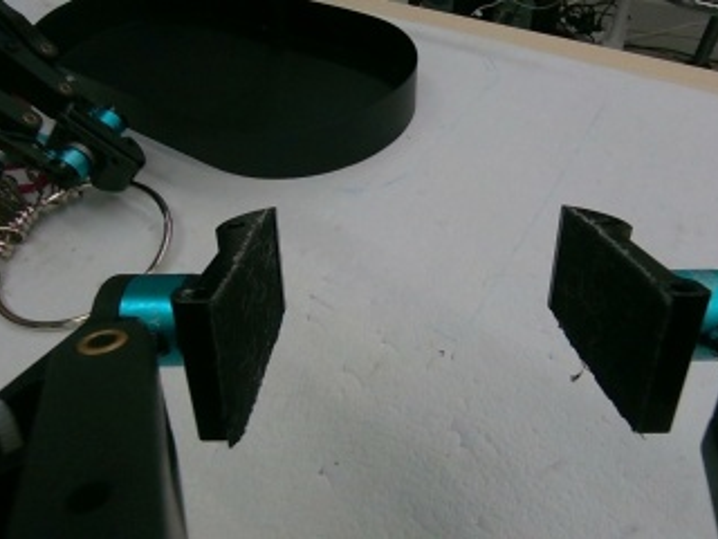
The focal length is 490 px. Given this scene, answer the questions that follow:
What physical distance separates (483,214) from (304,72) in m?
0.185

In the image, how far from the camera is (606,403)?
0.558 feet

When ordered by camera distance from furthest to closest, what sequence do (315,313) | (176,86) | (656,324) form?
(176,86) > (315,313) > (656,324)

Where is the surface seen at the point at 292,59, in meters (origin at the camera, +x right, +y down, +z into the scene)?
(-0.049, -0.155, 0.361)

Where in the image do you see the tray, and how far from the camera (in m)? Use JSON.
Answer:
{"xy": [274, 84], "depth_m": 0.340}

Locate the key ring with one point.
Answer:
[158, 239]

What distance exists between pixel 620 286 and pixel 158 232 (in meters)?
0.221

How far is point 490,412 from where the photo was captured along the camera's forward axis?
0.172 metres

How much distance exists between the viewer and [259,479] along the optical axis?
0.163m

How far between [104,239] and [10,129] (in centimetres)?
6.0

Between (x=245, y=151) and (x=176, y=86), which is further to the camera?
(x=176, y=86)

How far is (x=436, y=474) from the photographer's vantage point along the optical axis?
0.159 metres

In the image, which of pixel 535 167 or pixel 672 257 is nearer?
pixel 672 257

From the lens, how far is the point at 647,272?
0.251ft

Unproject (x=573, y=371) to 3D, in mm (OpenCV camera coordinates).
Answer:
(80, 38, 180)

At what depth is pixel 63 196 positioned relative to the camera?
0.878 feet

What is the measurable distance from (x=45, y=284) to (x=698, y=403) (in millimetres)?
275

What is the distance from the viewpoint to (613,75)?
320mm

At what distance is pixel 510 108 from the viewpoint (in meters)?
0.301
